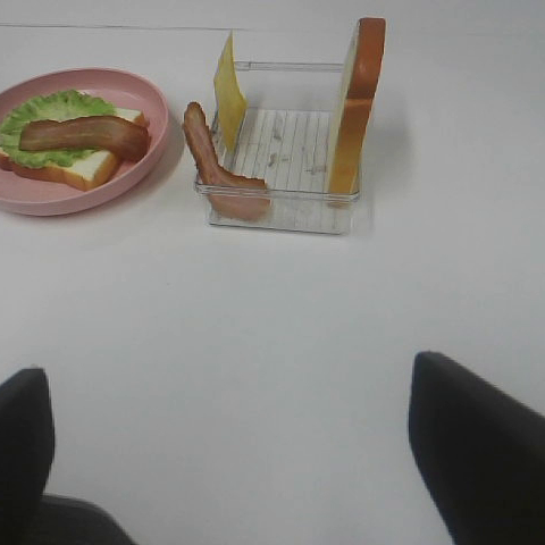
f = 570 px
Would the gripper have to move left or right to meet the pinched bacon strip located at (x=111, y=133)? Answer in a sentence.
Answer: From the hand's current position, the pinched bacon strip located at (x=111, y=133) is to the left.
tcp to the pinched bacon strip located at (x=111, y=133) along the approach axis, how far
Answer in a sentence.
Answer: The axial distance from the jaws to the pinched bacon strip located at (x=111, y=133) is 439 mm.
